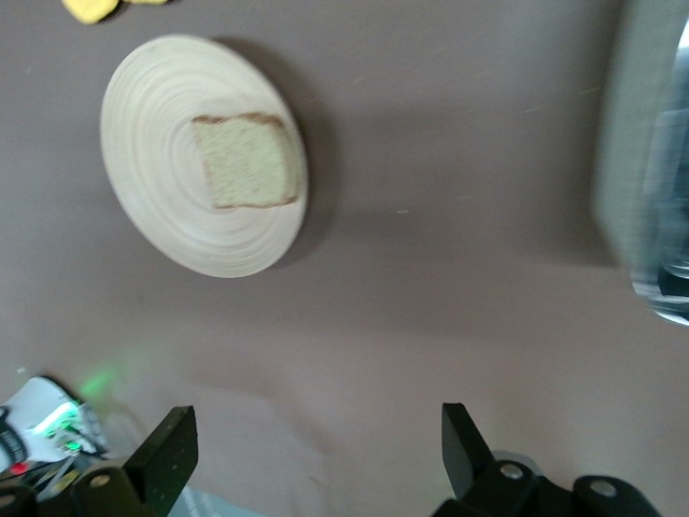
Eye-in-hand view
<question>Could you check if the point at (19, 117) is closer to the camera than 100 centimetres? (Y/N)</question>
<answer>Y</answer>
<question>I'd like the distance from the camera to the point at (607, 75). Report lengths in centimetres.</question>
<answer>Roughly 37.5 centimetres</answer>
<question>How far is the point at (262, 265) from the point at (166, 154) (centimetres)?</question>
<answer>Roughly 20.3 centimetres</answer>
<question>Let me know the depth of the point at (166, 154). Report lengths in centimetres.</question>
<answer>Roughly 57.0 centimetres</answer>
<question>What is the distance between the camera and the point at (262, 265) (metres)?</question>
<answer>Roughly 0.563 metres</answer>
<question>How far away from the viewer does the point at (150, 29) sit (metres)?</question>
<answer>Roughly 0.518 metres</answer>
